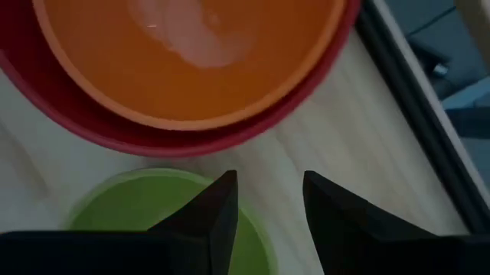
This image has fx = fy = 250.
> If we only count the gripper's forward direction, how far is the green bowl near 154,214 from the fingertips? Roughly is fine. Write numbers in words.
one hundred thirty-one millimetres
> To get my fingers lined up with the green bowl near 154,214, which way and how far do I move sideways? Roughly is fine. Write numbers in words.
one hundred thirteen millimetres left
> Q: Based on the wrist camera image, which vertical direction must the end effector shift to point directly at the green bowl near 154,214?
down
